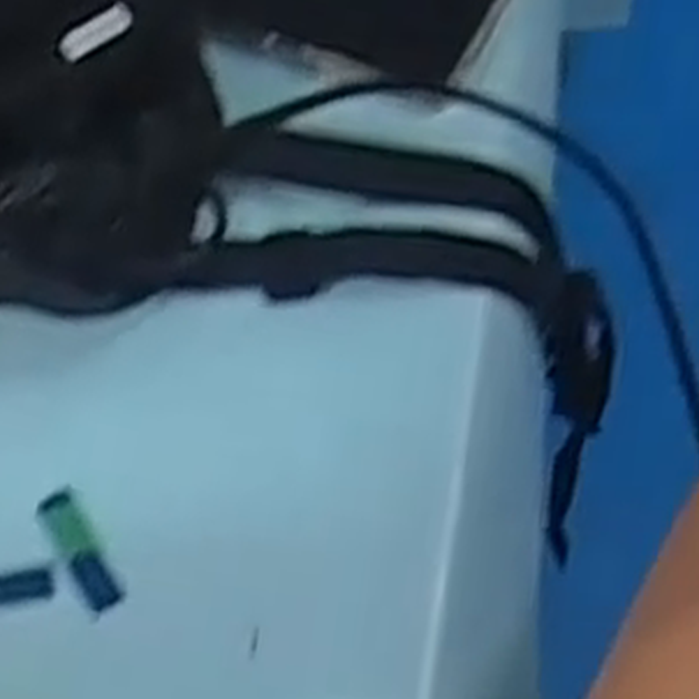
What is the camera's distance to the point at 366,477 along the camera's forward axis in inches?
23.36

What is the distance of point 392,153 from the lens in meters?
0.635

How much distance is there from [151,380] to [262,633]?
0.327ft

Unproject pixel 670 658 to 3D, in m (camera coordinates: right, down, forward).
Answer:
(0.079, 0.075, 0.419)

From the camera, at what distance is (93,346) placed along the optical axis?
1.945 feet

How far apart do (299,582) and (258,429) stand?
2.24 inches

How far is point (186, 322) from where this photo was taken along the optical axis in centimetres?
60.5

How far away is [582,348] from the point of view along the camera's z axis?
736 millimetres

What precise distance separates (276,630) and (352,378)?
97mm

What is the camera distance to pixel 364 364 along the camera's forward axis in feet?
1.987

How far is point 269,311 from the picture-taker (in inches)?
24.08

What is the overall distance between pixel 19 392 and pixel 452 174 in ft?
0.600

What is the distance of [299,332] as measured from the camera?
608 mm

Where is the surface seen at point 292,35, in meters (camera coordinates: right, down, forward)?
(-0.023, -0.128, 0.666)

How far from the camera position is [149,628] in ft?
1.824

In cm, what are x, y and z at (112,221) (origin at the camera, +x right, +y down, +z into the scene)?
(-8.9, -4.8, 61.5)

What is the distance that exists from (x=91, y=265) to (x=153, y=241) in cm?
3.0

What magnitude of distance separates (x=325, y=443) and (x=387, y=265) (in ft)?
0.234
